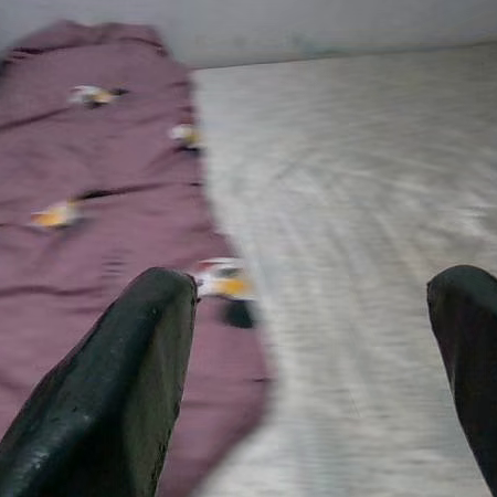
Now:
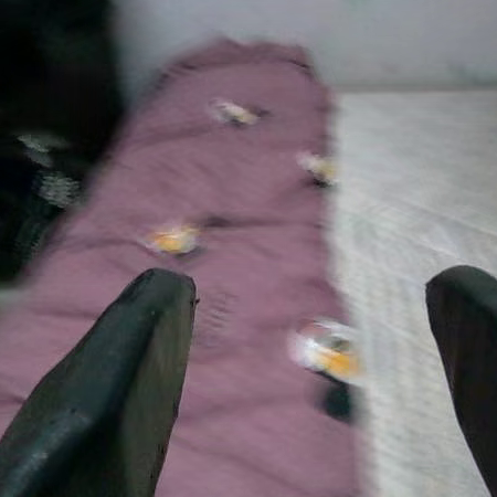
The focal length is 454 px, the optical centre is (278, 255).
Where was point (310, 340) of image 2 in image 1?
[206, 274]
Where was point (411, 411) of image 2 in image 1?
[298, 312]
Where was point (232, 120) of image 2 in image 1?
[91, 101]
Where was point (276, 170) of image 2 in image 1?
[145, 141]
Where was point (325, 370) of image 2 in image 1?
[222, 294]
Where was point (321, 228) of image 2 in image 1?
[198, 185]
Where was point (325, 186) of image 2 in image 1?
[194, 150]
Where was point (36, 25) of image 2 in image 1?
out of view
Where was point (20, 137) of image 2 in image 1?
out of view
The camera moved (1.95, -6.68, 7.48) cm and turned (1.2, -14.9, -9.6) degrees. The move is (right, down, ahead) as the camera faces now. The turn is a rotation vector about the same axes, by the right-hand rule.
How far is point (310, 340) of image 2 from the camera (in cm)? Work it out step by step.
In image 1: (206, 274)
Lens distortion: small
With the camera's turn undone = (206, 274) rotated by (-1.2, 14.9, 9.6) degrees = (321, 281)
Disparity in y = 281 − 340 = -59 px
Pixels from centre = 281 − 255 = 26 px
Depth = (focal length × move down − pixels from centre × move ahead) / disparity = (454 × (-6.68) − 26 × 7.48) / (-59) = (-3032.72 − 194.48) / (-59) = -3227.2 / (-59) = 54.7 cm
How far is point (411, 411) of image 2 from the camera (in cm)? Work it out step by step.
In image 1: (298, 312)
Lens distortion: small
With the camera's turn undone = (298, 312) rotated by (-1.2, 14.9, 9.6) degrees = (409, 337)
Disparity in y = 337 − 411 = -74 px
Pixels from centre = 337 − 255 = 82 px
Depth = (focal length × move down − pixels from centre × move ahead) / disparity = (454 × (-6.68) − 82 × 7.48) / (-74) = (-3032.72 − 613.36) / (-74) = -3646.08 / (-74) = 49.3 cm
